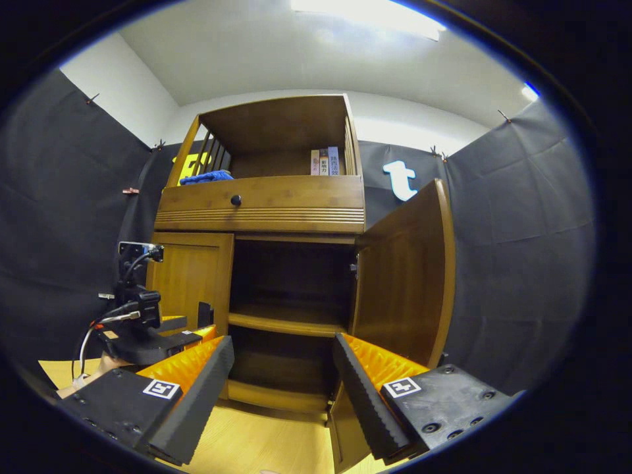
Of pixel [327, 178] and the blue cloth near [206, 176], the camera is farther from the blue cloth near [206, 176].
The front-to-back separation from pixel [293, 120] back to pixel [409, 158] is 33.3 cm.
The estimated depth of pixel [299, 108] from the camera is 67.4 cm.
